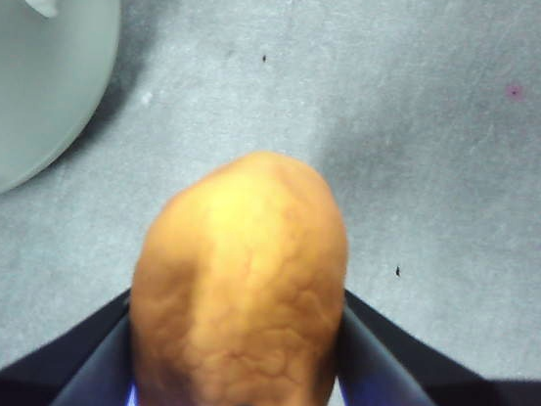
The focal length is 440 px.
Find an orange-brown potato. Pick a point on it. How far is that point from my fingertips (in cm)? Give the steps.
Where the fingertips would meet: at (236, 295), depth ~ 13.4 cm
Orange-brown potato: at (239, 287), depth ~ 8.9 cm
Forward = object depth - fingertip depth = 8.9 - 13.4 = -4.5 cm
Right of the fingertips ~ 0.1 cm
Down from the fingertips ~ -1.0 cm
Total distance = sqrt(forward**2 + right**2 + down**2) = sqrt((-4.5)**2 + 0.1**2 + (-1.0)**2) = 4.6 cm
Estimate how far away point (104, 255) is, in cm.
30.7
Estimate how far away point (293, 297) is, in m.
0.09
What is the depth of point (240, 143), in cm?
30.1
